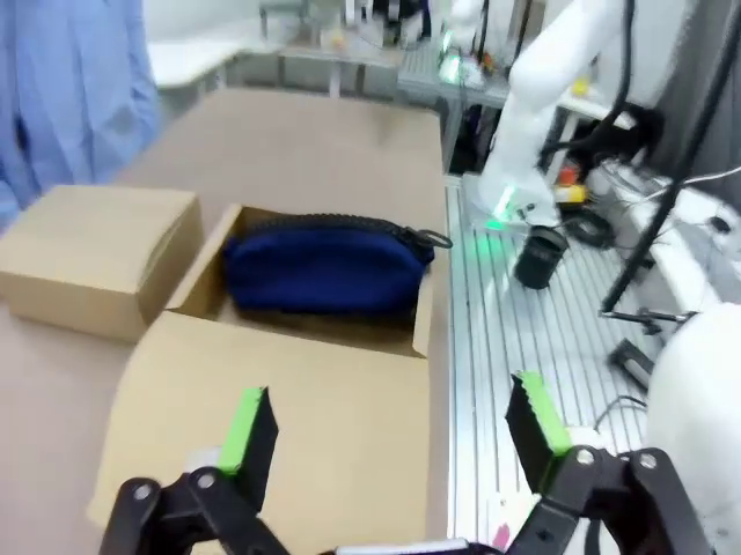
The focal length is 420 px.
Euclidean the smaller box @ (98, 261)–the ribbed metal floor strip @ (508, 337):
61.3 centimetres.
the pouch major axis length:
21.7 centimetres.
the pouch width, estimated:
11.0 centimetres.
